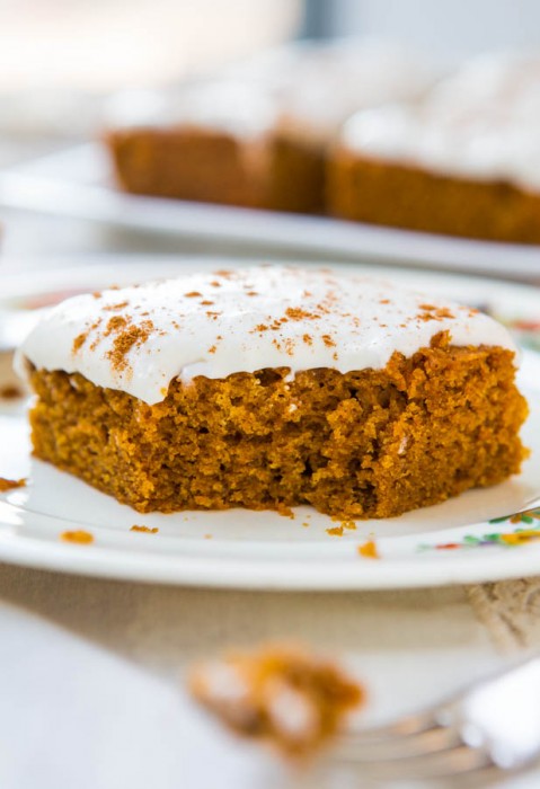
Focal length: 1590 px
Q: which one closer to camera, the pumpkin cake at (275, 392) or the blurred cake piece in foreground?
A: the blurred cake piece in foreground
Q: What's your best estimate of how long the cream cheese frosting at (245, 327) is?
A: around 81 millimetres
Q: Give an estimate of the overall length of the pumpkin cake at (275, 392).
A: around 84 millimetres
